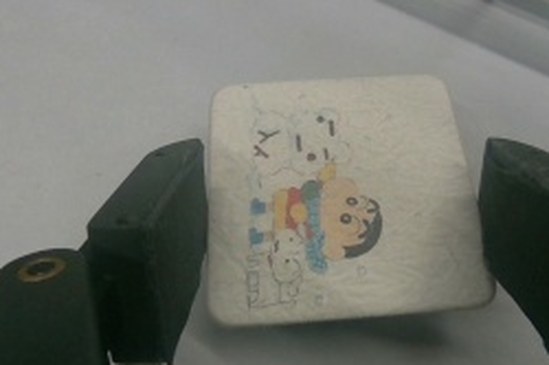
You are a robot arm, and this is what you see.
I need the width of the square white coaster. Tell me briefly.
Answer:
Best guess: 5.1 centimeters.
